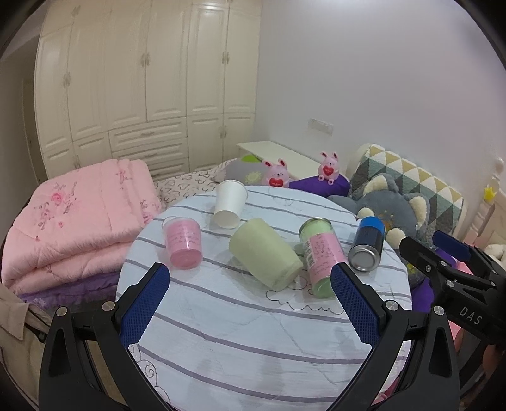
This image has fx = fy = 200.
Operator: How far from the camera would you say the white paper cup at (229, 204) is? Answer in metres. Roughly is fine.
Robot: 0.38 m
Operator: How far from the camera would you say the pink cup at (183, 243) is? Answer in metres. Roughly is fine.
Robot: 0.29 m
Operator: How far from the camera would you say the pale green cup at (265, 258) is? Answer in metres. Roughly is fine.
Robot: 0.27 m
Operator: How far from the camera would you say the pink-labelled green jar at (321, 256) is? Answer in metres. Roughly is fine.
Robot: 0.27 m
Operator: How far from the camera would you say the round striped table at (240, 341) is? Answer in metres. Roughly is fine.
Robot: 0.21 m
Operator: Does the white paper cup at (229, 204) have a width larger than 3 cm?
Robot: yes
